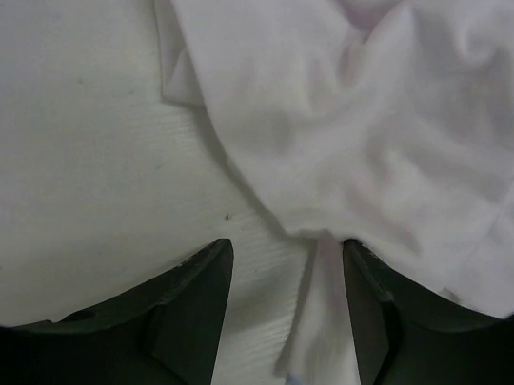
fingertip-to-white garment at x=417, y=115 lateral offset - right: 2.2 in
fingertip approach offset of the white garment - 1.9 in
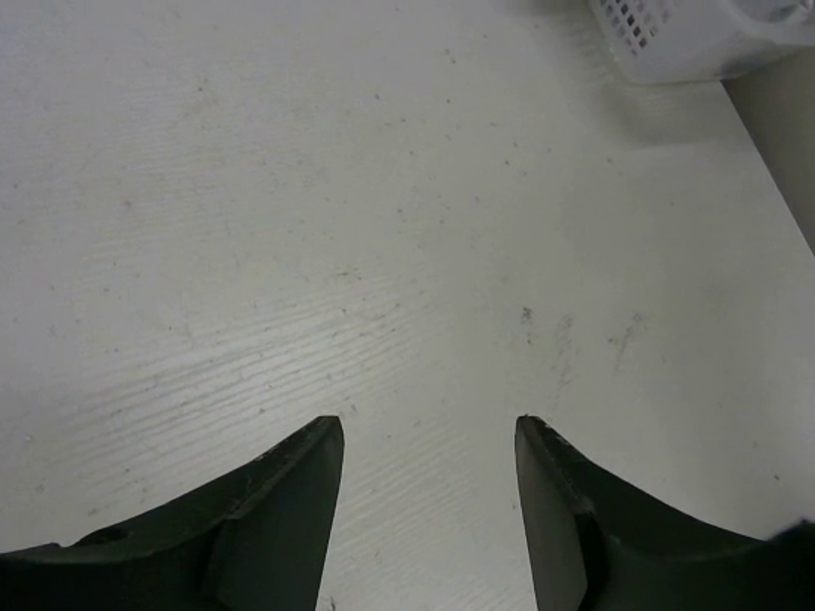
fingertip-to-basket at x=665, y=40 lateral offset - right: 6.9 in
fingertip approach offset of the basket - 15.5 in
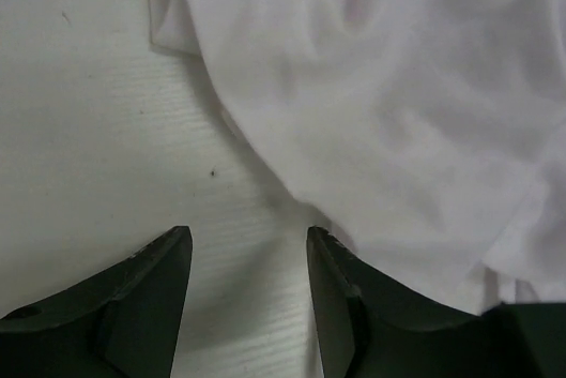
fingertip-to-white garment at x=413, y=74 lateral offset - right: 2.5 in
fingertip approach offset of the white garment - 2.1 in
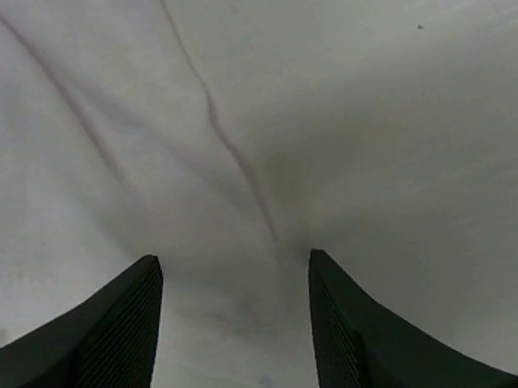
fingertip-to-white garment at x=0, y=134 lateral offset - left: 2.7 in
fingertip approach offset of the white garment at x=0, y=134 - 1.6 in
